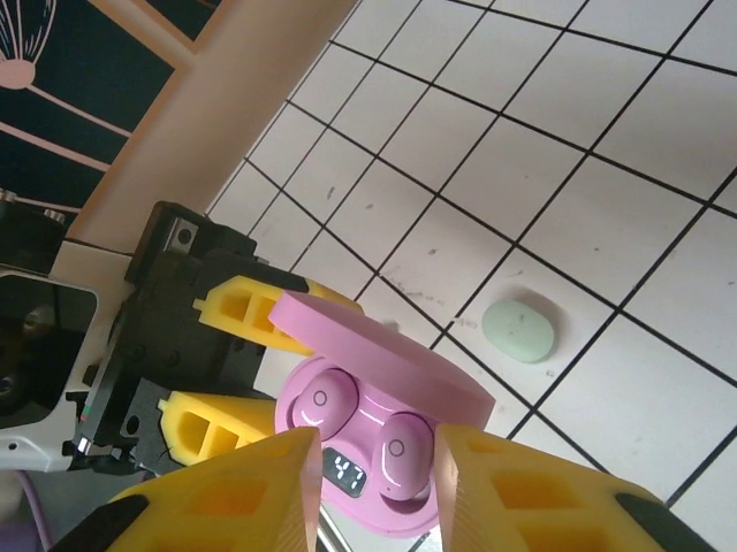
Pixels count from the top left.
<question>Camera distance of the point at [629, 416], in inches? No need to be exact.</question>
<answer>About 13 inches from the camera.</answer>
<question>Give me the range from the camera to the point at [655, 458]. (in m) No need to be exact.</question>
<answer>Somewhere near 0.30 metres.</answer>
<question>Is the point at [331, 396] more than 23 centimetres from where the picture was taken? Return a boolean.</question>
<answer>False</answer>
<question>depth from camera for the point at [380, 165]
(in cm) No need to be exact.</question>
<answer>Roughly 51 centimetres.</answer>
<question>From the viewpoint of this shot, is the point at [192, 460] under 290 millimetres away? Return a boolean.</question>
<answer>True</answer>
